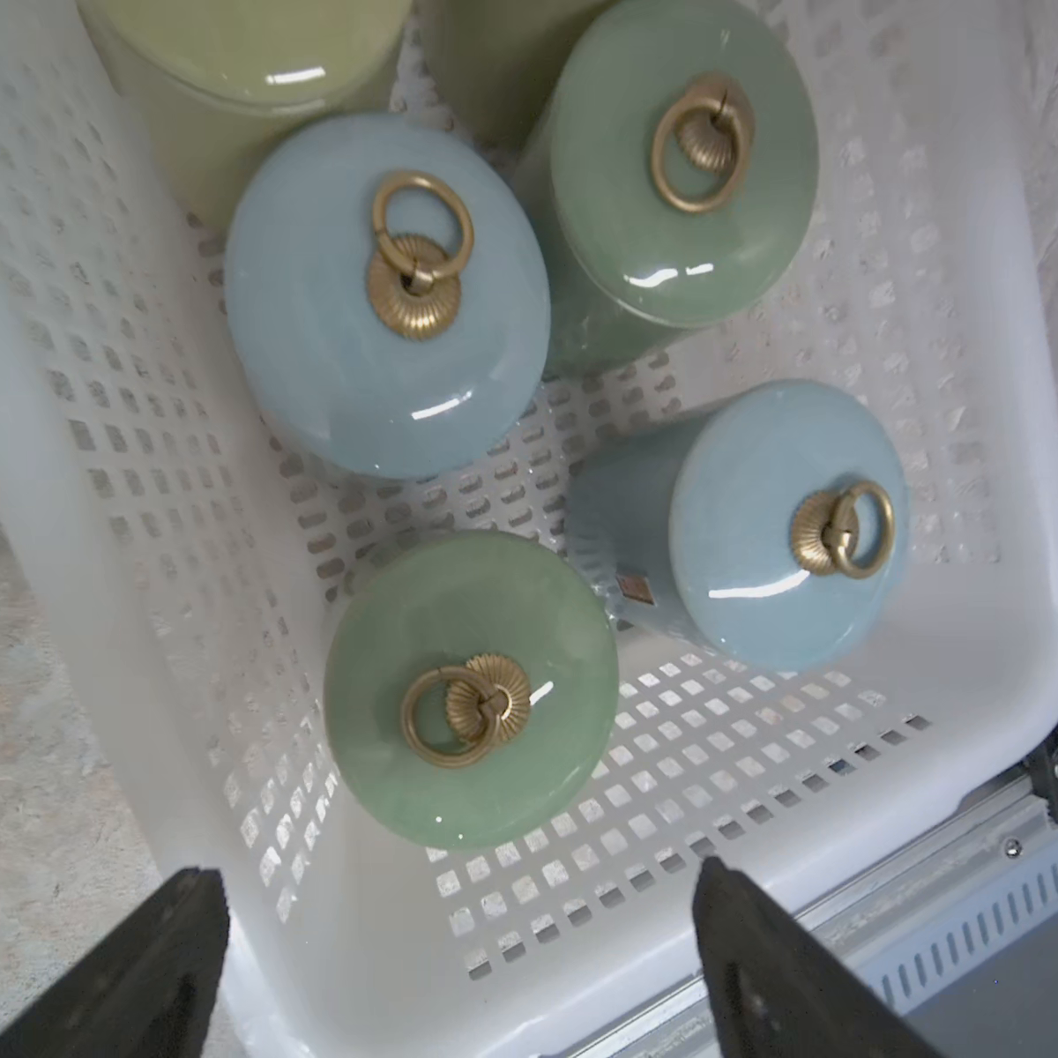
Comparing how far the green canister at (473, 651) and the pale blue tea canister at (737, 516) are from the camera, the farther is the pale blue tea canister.
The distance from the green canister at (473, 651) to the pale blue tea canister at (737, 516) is 0.085 metres.
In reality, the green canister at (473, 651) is 0.076 metres wide.
